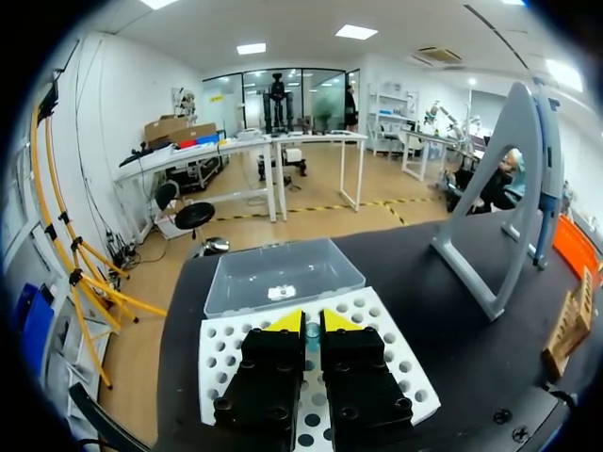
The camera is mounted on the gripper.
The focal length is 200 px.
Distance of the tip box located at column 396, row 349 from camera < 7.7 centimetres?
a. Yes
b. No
b
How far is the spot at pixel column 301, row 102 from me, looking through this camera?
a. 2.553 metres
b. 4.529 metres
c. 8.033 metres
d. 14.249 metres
b
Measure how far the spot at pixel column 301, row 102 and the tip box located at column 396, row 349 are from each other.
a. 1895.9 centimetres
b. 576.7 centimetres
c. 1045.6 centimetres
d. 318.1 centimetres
b
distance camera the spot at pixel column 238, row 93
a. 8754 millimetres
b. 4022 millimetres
b
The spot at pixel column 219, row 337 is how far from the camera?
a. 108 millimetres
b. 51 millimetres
a
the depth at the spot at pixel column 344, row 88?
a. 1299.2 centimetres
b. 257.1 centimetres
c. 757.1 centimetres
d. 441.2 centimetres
d
